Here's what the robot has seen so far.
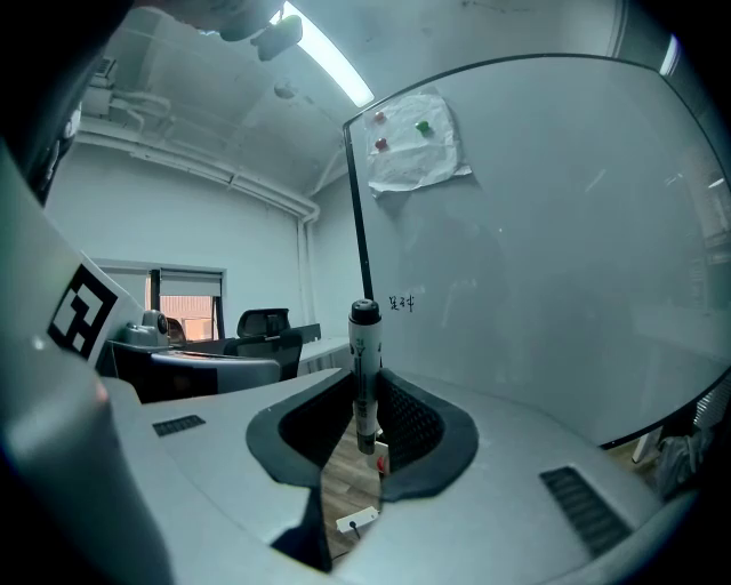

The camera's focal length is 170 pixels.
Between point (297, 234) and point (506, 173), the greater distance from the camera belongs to point (297, 234).
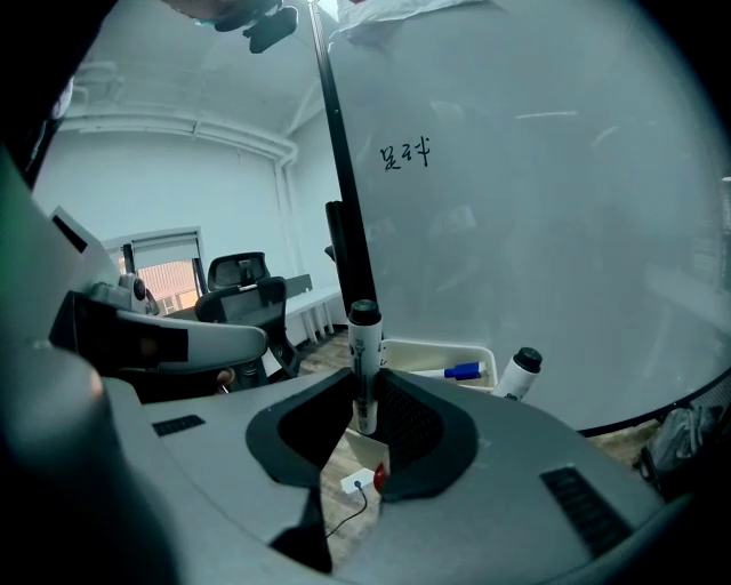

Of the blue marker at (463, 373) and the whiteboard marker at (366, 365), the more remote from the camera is the blue marker.
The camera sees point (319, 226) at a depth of 2300 millimeters.
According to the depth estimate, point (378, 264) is 180 millimeters from the camera.
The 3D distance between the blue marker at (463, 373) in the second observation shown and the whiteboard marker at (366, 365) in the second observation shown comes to 105 millimeters.
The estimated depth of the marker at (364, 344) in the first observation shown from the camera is 91 millimeters.
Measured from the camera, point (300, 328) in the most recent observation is 2502 millimeters away.
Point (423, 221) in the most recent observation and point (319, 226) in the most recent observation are 2408 millimeters apart.
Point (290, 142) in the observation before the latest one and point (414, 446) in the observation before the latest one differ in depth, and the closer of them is point (414, 446) in the observation before the latest one.
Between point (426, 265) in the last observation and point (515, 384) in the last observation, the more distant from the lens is point (426, 265) in the last observation.
